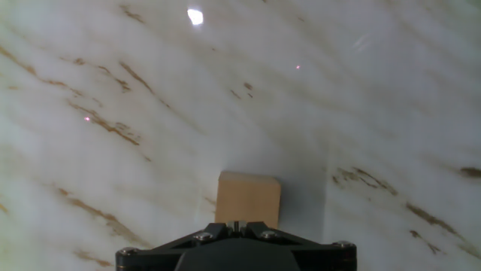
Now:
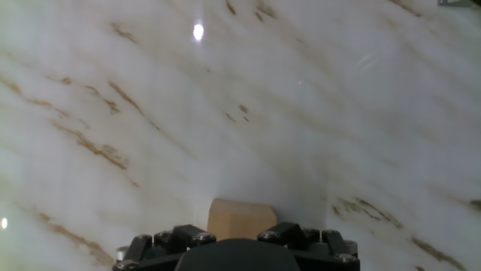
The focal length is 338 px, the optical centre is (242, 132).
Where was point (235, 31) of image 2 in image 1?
[239, 11]
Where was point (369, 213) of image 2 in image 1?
[366, 181]
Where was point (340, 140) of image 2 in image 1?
[339, 114]
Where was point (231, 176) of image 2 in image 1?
[238, 150]
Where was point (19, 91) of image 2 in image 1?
[33, 72]
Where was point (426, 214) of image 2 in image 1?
[419, 181]
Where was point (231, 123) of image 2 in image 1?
[236, 99]
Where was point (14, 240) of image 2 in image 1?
[34, 213]
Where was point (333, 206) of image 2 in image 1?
[332, 176]
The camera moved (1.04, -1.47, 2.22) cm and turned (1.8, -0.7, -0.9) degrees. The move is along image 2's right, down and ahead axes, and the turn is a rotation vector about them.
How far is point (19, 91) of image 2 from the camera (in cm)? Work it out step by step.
In image 1: (33, 72)
Lens distortion: small
Corrected for the turn = (33, 72) rotated by (-1.8, 0.7, 0.9) degrees = (41, 80)
Parallax in x = 41 - 19 = 22 px
Pixels from centre = 41 - 242 = -201 px
Depth = (focal length * move right - pixels from centre * move ahead) / parallax = (338 * 1.04 - (-201) * 2.22) / 22 = (351.52 - (-446.22)) / 22 = 797.74 / 22 = 36.3 cm
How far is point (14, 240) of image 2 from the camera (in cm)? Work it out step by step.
In image 1: (34, 213)
Lens distortion: small
Corrected for the turn = (34, 213) rotated by (-1.8, 0.7, 0.9) degrees = (37, 220)
Parallax in x = 37 - 14 = 23 px
Pixels from centre = 37 - 242 = -205 px
Depth = (focal length * move right - pixels from centre * move ahead) / parallax = (338 * 1.04 - (-205) * 2.22) / 23 = (351.52 - (-455.1)) / 23 = 806.62 / 23 = 35.1 cm
